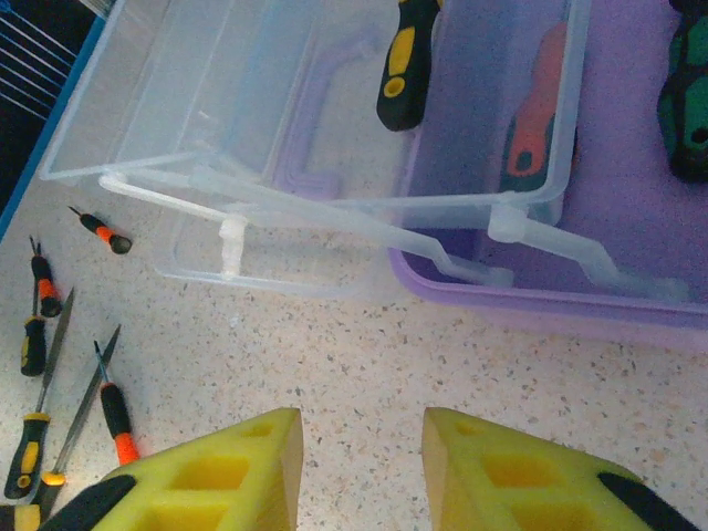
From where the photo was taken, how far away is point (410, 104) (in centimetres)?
15.1

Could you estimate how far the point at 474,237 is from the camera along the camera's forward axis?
209mm

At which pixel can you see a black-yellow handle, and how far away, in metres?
(401, 61), 0.155 metres

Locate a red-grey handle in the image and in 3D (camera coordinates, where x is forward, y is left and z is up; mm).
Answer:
[531, 122], at (187, -76, 64)

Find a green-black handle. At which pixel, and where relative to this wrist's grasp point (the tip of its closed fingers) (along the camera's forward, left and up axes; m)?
[686,100], offset (0.065, -0.121, 0.097)

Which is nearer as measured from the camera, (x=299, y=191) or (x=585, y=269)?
(x=585, y=269)

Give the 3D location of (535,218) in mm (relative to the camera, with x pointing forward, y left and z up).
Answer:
(112, -47, 13)

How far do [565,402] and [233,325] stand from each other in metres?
0.197

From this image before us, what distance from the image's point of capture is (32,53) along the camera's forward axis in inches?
24.02

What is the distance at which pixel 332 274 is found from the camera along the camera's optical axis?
0.833 ft

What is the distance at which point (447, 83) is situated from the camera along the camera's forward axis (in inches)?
6.71

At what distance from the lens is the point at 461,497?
6.2 cm

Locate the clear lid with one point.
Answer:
(199, 100)

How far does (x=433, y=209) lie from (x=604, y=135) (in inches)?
4.99

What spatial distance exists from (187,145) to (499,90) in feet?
0.514

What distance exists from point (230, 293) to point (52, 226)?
31.9 cm

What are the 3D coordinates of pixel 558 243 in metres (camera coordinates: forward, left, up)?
(0.111, -0.052, 0.007)

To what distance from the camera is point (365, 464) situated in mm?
206

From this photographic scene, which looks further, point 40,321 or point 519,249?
point 40,321

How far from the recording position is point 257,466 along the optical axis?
66mm

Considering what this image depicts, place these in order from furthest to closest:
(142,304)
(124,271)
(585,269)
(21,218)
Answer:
(21,218), (124,271), (142,304), (585,269)
